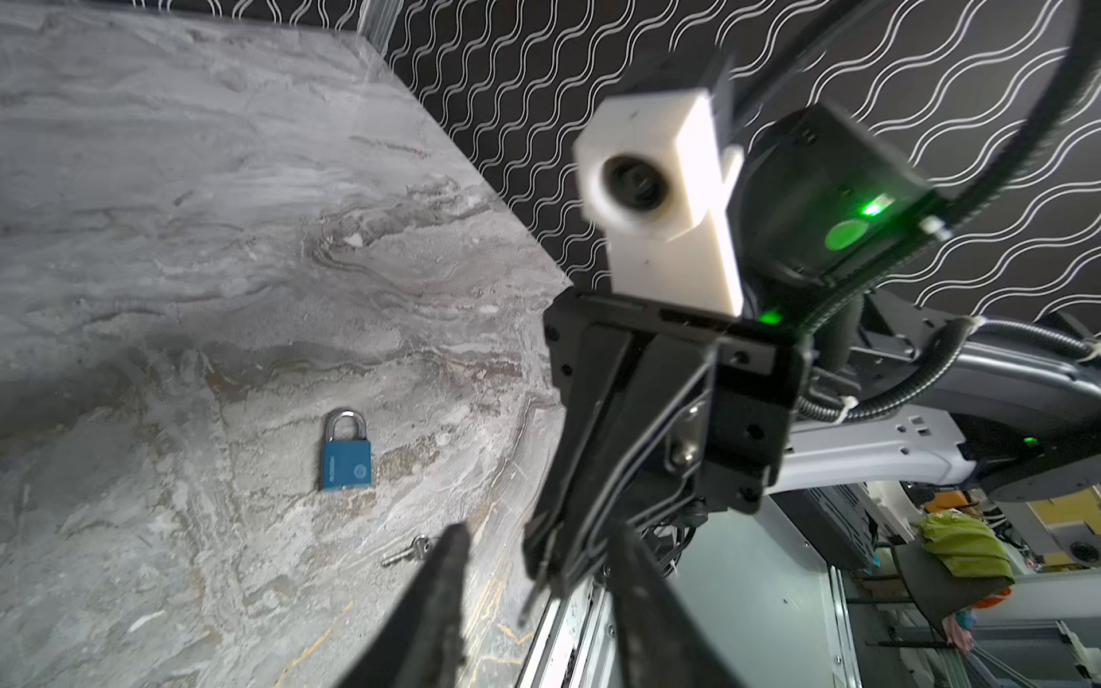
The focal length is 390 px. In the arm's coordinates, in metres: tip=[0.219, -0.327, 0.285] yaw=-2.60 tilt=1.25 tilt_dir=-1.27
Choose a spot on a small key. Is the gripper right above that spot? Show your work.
Small key: pixel (408, 551)
Where the gripper would land: (301, 631)
Offset right in the picture ≈ 0.062 m
Offset up in the picture ≈ 0.053 m
Picture right, in the arm's axes = (cos(yaw), sin(yaw)) = (cos(-2.60), sin(-2.60)) = (-0.857, -0.516)
Picture up, in the arm's axes = (-sin(yaw), cos(yaw)) = (0.516, -0.857)
Move = offset right × picture right + offset up × picture up = 0.062 × (-0.857, -0.516) + 0.053 × (0.516, -0.857) = (-0.026, -0.077) m
Target = tip + move = (0.219, -0.327) + (-0.026, -0.077) = (0.193, -0.404) m
Length of the move = √((-0.026)² + (-0.077)²) = 0.081 m
Lined up (within 0.02 m)? 0.081 ≥ 0.02, so no
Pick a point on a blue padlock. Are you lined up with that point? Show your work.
Blue padlock: pixel (347, 456)
Where the gripper would land: (301, 631)
Offset right in the picture ≈ -0.007 m (measured in the arm's xy plane; from this camera angle, the point appears right of the landing spot)
Offset up in the picture ≈ 0.107 m
Picture right, in the arm's axes = (cos(yaw), sin(yaw)) = (cos(-2.60), sin(-2.60)) = (-0.857, -0.516)
Picture up, in the arm's axes = (-sin(yaw), cos(yaw)) = (0.516, -0.857)
Move = offset right × picture right + offset up × picture up = -0.007 × (-0.857, -0.516) + 0.107 × (0.516, -0.857) = (0.061, -0.088) m
Target = tip + move = (0.219, -0.327) + (0.061, -0.088) = (0.280, -0.415) m
Length of the move = √(0.061² + (-0.088)²) = 0.107 m
Lined up (within 0.02 m)? 0.107 ≥ 0.02, so no
